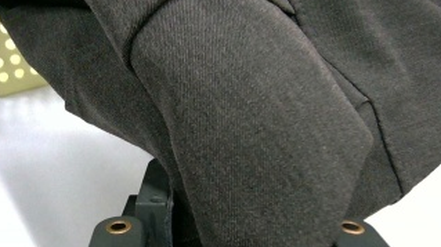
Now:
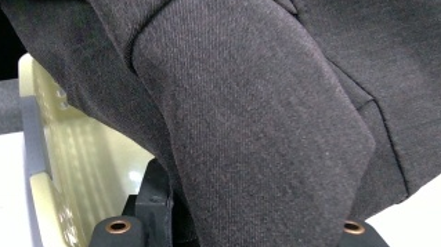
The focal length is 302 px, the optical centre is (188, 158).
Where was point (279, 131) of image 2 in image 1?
moved
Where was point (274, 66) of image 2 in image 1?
moved
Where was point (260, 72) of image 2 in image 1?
moved
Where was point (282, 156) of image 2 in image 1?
moved
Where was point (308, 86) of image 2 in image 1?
moved
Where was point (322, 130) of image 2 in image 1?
moved
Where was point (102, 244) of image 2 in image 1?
on the gripper
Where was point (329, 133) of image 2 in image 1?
moved
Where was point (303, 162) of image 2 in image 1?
moved
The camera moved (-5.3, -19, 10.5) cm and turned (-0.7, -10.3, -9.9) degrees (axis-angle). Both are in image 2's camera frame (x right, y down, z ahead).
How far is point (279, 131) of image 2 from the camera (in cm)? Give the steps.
Match in image 1: it moved, so can't triangulate
Estimated depth ≈ 6.4 cm
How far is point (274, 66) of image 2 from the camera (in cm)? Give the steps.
Match in image 1: it moved, so can't triangulate
Estimated depth ≈ 6.4 cm
